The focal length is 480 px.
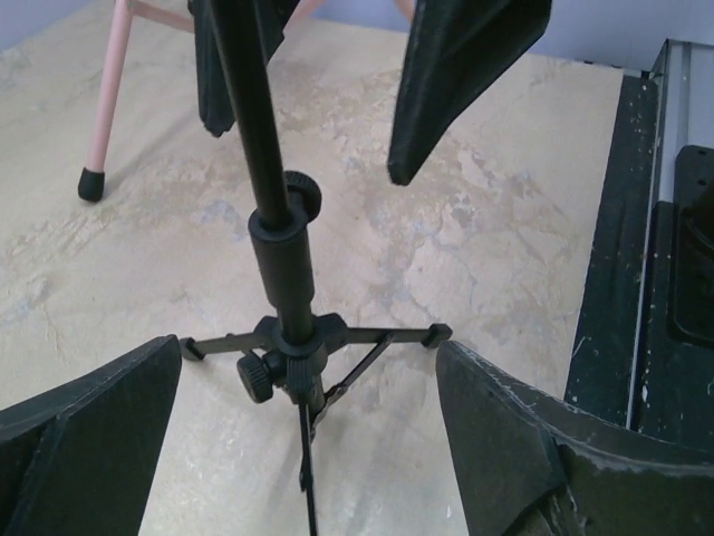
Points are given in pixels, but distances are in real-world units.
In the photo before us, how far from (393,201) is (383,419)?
0.182 meters

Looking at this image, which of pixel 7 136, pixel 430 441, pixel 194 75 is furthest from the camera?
pixel 194 75

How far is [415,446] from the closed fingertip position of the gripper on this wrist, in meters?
0.149

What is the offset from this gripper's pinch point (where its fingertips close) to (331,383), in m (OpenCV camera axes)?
(0.000, 0.045, 0.144)

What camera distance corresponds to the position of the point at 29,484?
71mm

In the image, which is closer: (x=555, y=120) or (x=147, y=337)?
(x=147, y=337)

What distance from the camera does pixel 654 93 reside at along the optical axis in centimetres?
49.4

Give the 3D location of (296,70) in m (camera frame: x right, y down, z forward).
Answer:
(-0.068, -0.217, 0.528)

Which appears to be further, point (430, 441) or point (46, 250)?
point (46, 250)

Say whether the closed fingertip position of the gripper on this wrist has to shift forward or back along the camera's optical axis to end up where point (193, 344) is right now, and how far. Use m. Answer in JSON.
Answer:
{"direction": "forward", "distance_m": 0.143}

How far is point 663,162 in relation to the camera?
0.416m

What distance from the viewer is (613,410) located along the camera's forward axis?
284 millimetres

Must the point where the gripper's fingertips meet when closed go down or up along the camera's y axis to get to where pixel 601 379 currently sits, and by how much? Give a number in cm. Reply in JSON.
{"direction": "down", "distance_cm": 4.2}

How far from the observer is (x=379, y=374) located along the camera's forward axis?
29.6cm

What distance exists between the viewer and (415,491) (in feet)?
0.832

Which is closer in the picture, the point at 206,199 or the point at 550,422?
the point at 550,422

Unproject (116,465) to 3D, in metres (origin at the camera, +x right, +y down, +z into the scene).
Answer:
(-0.052, 0.043, 0.101)

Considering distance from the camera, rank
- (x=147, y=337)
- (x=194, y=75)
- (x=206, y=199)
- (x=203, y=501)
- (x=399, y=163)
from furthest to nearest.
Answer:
(x=194, y=75) → (x=206, y=199) → (x=147, y=337) → (x=203, y=501) → (x=399, y=163)

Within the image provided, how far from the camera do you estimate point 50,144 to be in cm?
45.1

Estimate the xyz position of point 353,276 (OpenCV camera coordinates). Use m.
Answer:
(-0.003, 0.006, 0.345)

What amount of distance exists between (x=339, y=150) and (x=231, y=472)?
287 mm

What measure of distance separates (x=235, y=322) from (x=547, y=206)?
10.10 inches

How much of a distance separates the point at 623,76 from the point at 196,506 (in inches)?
21.76

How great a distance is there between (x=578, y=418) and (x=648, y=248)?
0.325 m

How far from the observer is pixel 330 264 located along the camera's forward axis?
35.2 centimetres

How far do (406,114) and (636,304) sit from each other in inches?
10.55

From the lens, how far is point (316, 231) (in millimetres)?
373
